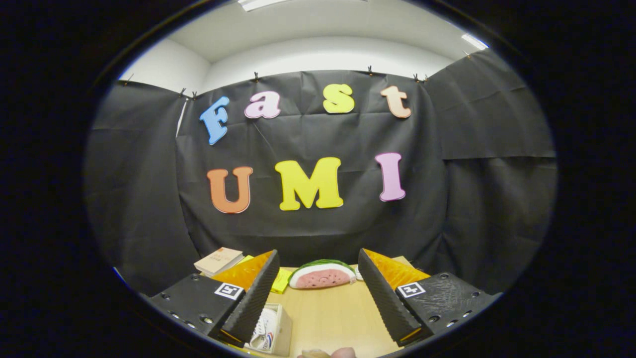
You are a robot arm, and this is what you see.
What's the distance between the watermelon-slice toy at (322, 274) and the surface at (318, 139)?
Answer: ~30.6 inches
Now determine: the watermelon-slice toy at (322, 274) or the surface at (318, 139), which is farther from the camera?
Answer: The surface at (318, 139)
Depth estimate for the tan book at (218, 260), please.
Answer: ~23.4 inches
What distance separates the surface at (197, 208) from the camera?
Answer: ~32.2 inches
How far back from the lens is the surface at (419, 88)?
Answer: ~34.5 inches
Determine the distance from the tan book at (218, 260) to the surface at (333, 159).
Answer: ~35.2 inches
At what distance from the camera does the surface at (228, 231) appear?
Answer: ~33.0 inches
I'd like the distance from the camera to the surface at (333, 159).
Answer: ~34.4 inches
